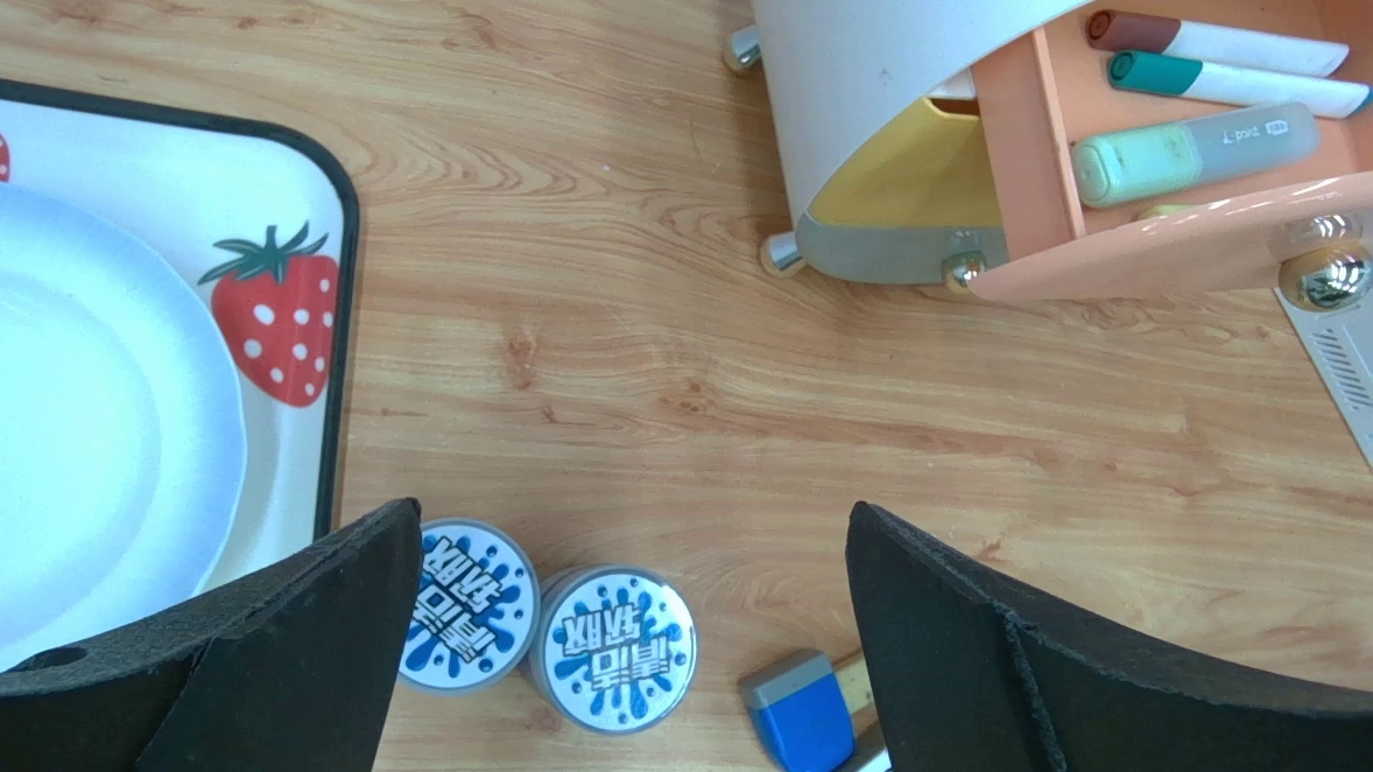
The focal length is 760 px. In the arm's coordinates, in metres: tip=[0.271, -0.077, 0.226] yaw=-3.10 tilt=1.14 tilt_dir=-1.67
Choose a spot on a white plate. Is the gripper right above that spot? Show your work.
White plate: pixel (22, 402)
Spot straight below the gripper: (526, 566)
Offset right in the picture ≈ -0.196 m
Offset up in the picture ≈ 0.061 m
Picture right, in the arm's axes = (cos(yaw), sin(yaw)) = (cos(-3.10), sin(-3.10)) = (-0.999, -0.042)
Picture up, in the arm's axes = (-sin(yaw), cos(yaw)) = (0.042, -0.999)
Move = offset right × picture right + offset up × picture up = -0.196 × (-0.999, -0.042) + 0.061 × (0.042, -0.999) = (0.198, -0.053) m
Target = tip + move = (0.271, -0.077) + (0.198, -0.053) = (0.469, -0.130) m
Distance to move = √(0.198² + (-0.053)²) = 0.205 m
Lined up (within 0.02 m)? 0.205 ≥ 0.02, so no
